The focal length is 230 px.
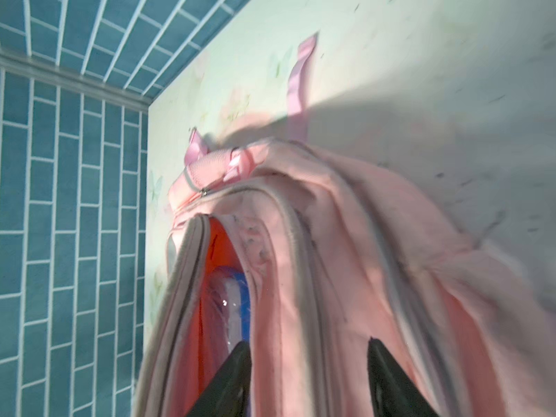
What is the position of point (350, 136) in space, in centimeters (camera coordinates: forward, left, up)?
(21.5, -6.9, 6.2)

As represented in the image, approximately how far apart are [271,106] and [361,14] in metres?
0.131

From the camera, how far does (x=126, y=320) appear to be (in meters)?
0.694

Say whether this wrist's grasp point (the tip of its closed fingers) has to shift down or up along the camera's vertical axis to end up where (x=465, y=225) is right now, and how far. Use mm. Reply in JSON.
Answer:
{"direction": "up", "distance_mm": 44}

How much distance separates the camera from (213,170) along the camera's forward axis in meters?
0.275

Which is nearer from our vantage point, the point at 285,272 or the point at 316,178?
the point at 285,272

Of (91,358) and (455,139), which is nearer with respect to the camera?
(455,139)

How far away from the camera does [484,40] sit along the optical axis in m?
0.143

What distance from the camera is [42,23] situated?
1.616 ft

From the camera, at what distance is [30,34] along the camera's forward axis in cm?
52.1

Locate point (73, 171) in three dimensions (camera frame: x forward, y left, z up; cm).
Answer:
(64.4, 49.3, 8.4)

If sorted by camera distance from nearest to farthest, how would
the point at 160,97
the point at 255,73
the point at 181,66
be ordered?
the point at 255,73 < the point at 181,66 < the point at 160,97

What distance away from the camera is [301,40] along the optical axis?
0.271 m

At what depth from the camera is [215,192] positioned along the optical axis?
22.7 cm

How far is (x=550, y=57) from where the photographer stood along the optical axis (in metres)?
0.119

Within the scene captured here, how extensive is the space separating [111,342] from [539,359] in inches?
33.41

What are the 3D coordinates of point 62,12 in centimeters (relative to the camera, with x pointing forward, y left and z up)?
(46.1, 36.1, 31.1)

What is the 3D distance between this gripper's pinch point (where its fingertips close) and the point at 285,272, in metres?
0.059

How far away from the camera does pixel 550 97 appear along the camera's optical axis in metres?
0.118

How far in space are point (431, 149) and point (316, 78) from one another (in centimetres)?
14.3

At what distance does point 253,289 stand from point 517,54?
0.214 meters

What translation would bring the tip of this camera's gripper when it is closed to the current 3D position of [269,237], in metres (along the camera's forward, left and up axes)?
(0.074, 0.015, 0.035)

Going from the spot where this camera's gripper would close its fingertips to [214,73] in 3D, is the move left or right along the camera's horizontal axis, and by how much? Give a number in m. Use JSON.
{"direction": "left", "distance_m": 0.114}

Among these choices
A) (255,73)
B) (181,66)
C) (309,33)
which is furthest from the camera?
(181,66)

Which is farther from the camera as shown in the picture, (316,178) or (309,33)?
(309,33)

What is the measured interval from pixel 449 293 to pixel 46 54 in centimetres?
82.3

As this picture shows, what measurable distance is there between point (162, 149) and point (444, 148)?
60.4cm
